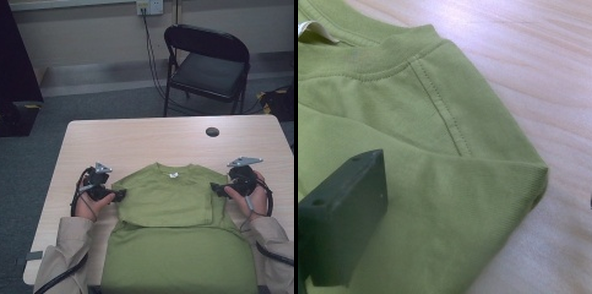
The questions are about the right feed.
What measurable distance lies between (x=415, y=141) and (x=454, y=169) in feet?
0.126

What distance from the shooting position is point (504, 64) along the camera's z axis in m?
0.158

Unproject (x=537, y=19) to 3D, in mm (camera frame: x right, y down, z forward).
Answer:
(64, -88, 177)

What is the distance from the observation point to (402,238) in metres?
0.091

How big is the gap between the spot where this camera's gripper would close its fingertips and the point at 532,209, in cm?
2.7

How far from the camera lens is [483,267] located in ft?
0.295

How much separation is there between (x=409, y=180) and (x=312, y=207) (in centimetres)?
4.3

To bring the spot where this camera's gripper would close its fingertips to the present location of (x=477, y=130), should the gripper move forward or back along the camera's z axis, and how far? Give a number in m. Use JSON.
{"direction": "forward", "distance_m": 0.023}

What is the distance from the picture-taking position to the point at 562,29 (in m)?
0.170

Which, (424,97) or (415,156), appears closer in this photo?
(415,156)

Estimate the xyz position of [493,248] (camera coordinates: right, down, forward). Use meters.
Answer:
(0.017, 0.035, 0.092)

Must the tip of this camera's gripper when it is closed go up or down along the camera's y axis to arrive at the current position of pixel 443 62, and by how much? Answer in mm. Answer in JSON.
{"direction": "up", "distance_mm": 56}

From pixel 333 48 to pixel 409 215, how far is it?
0.421ft

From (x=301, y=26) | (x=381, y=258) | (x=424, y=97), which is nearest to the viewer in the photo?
(x=381, y=258)

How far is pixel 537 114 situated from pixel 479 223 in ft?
0.244

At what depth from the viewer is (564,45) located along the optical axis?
0.532 feet

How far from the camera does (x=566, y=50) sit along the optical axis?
0.160 meters

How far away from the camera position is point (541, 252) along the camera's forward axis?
0.104 m

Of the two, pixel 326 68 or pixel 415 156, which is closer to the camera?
pixel 415 156

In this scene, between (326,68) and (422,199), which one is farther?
(326,68)

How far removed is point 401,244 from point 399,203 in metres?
0.014

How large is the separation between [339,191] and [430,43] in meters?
0.123

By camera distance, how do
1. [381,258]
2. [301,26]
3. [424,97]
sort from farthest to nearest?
[301,26] → [424,97] → [381,258]

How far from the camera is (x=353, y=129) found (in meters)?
0.123

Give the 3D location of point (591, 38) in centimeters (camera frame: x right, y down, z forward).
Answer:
(9.4, -7.0, 16.4)

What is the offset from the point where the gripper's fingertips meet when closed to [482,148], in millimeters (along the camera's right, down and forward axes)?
(1, -5, 18)

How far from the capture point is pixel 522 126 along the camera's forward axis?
0.134m
